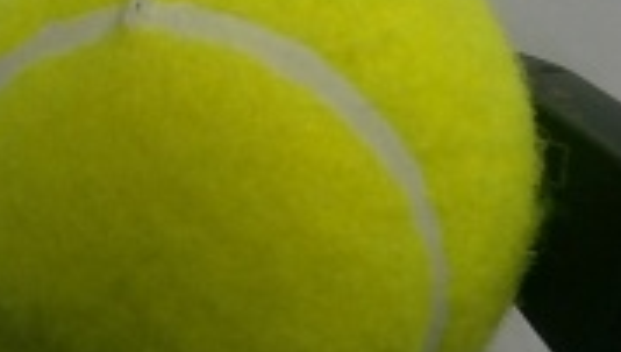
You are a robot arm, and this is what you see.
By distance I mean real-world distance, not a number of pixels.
est. distance pixel (x=123, y=57) to pixel (x=134, y=343) = 1 inch.
sensor-to-pixel (x=134, y=343) distance = 3 inches.
pixel (x=368, y=22) depth = 3 inches.
